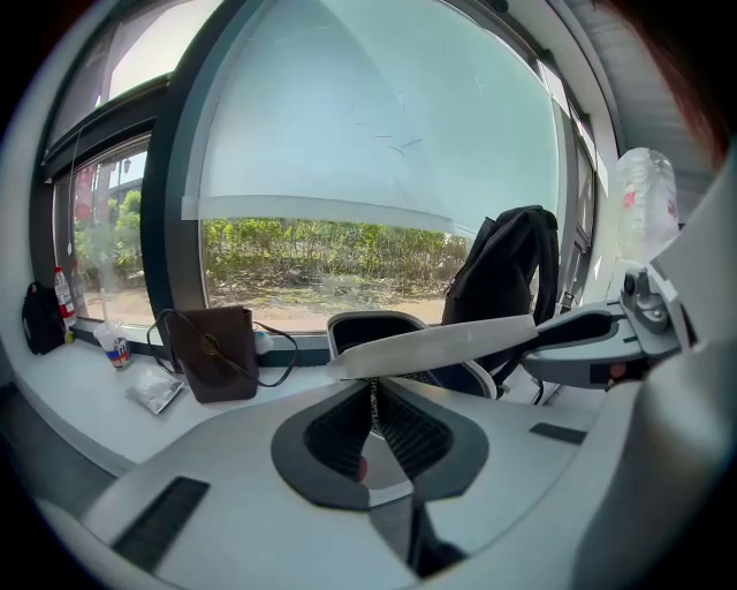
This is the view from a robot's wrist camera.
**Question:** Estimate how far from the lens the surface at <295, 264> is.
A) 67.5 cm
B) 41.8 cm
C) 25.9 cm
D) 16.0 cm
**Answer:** B

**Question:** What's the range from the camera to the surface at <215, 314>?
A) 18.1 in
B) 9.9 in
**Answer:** B

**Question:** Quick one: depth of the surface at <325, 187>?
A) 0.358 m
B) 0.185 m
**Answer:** A

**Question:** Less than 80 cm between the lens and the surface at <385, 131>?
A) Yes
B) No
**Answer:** A

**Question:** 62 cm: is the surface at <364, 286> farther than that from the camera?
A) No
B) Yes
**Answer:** A

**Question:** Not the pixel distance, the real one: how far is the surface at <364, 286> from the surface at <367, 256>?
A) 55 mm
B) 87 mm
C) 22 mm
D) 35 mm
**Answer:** B

